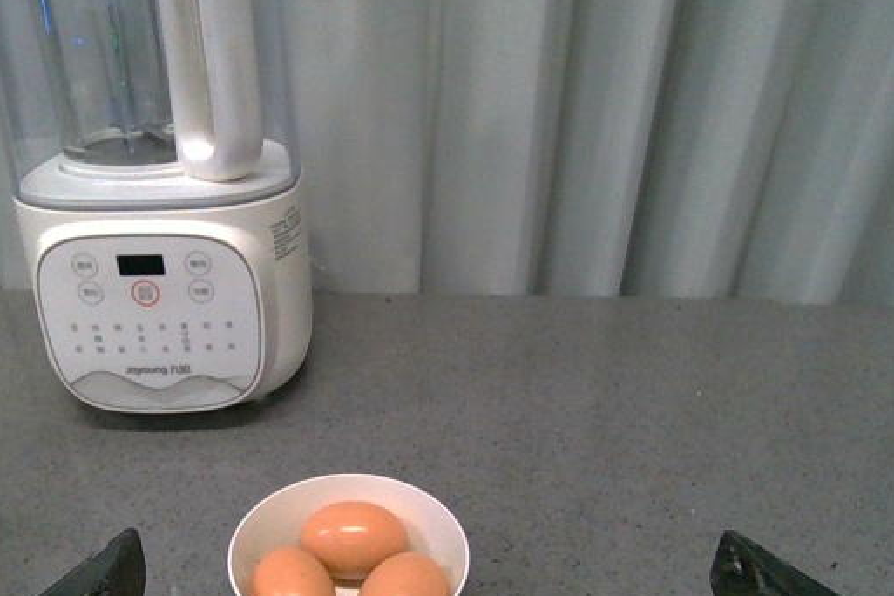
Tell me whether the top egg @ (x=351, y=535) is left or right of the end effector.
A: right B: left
B
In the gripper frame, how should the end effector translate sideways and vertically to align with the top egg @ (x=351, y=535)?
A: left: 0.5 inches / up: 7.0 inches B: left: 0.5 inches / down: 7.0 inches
B
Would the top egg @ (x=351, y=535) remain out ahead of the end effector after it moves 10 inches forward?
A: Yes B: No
B
